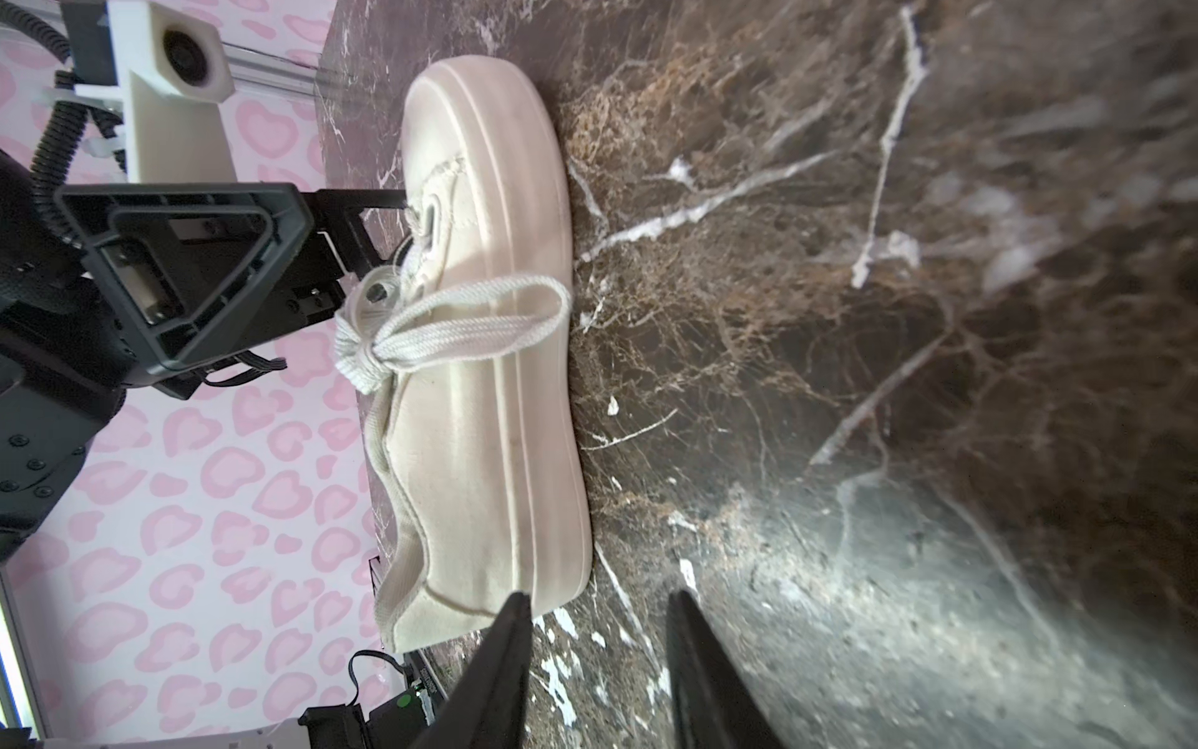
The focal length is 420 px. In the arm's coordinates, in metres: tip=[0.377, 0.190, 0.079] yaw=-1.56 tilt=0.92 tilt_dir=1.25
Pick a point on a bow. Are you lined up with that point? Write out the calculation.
Bow: pixel (447, 324)
Going straight down, the gripper lands at: (755, 513)
Offset right in the picture ~ -0.100 m
Offset up in the picture ~ 0.053 m
Picture right, in the arm's axes = (cos(yaw), sin(yaw)) = (cos(-1.56), sin(-1.56)) = (0.011, -1.000)
Picture up, in the arm's axes = (-sin(yaw), cos(yaw)) = (1.000, 0.011)
Move = offset right * picture right + offset up * picture up = -0.100 * (0.011, -1.000) + 0.053 * (1.000, 0.011) = (0.052, 0.101) m
New position = tip + move = (0.377, 0.190) + (0.052, 0.101) = (0.429, 0.291) m
Distance to move = sqrt(0.052**2 + 0.101**2) = 0.114 m
Lined up (within 0.02 m)? 0.114 >= 0.02, so no
